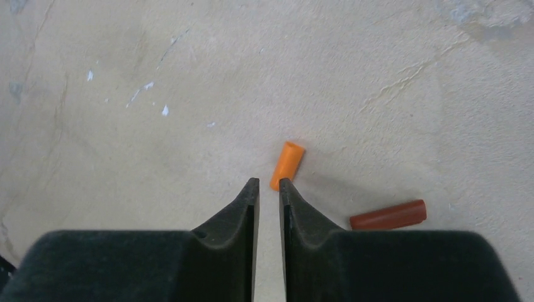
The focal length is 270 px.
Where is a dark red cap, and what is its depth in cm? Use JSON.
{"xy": [388, 214], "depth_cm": 15.6}
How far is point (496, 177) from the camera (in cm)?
14.3
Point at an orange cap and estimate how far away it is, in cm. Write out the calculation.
Position in the image: (288, 165)
Endpoints: (277, 164), (296, 171)
Size in pixels = √((296 - 277)² + (171 - 164)²) = 20 px
Actual size ≈ 1.3 cm
Distance = focal length · actual size / size in pixels = 270 · 1.3 / 20 = 17.6 cm
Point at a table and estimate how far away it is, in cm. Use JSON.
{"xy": [126, 75], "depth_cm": 19.8}
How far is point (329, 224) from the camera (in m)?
0.09
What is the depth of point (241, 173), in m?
0.18
